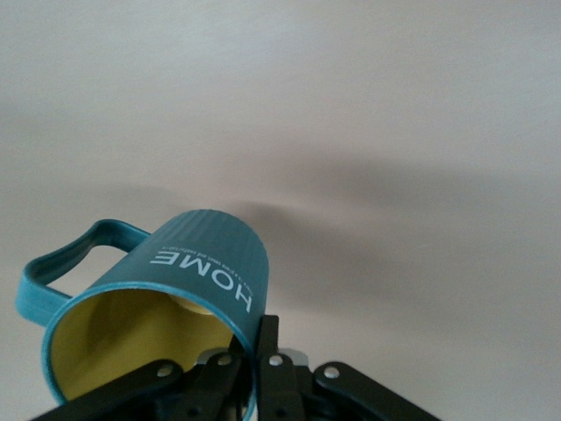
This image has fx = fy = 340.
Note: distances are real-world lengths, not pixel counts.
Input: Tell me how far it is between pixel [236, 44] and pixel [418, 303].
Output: Approx. 11.1 inches
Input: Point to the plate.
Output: Not in frame
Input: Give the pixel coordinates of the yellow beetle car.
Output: No yellow beetle car in this image
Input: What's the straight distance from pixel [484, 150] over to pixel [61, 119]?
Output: Approx. 13.7 inches
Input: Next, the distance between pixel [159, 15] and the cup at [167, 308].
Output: Approx. 8.3 inches
